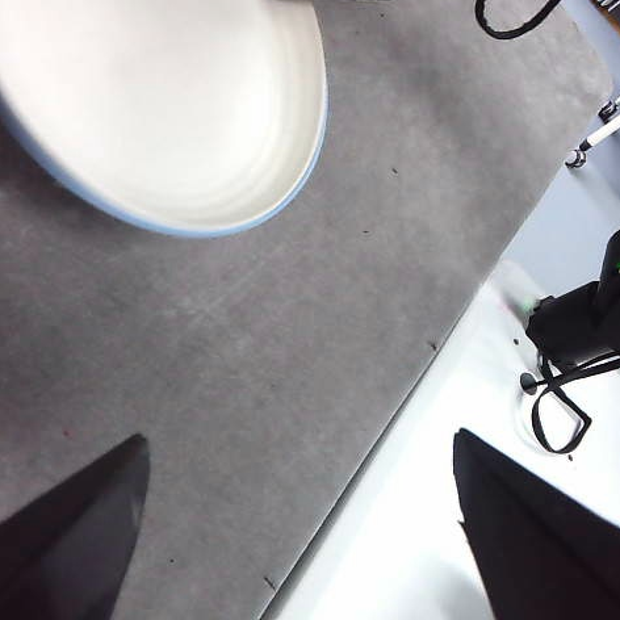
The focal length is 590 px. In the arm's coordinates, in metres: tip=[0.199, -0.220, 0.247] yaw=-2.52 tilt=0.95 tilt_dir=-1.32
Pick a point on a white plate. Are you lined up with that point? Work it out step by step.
White plate: pixel (149, 93)
Where the gripper would land if it went straight down: (102, 557)
Gap right in the image ~ -0.024 m (measured in the arm's xy plane; from this camera angle, the point appears right of the landing spot)
Gap up in the image ~ 0.250 m
Image right, in the arm's axes = (cos(yaw), sin(yaw)) = (cos(-2.52), sin(-2.52)) = (-0.813, -0.582)
Image up, in the arm's axes = (-sin(yaw), cos(yaw)) = (0.582, -0.813)
Move = gap right * image right + gap up * image up = -0.024 * (-0.813, -0.582) + 0.250 * (0.582, -0.813) = (0.165, -0.189) m
Goal = tip + move = (0.199, -0.220) + (0.165, -0.189) = (0.364, -0.409) m
Length of the move = sqrt(0.165**2 + (-0.189)**2) = 0.251 m
Lined up (within 0.02 m)? 0.251 >= 0.02, so no
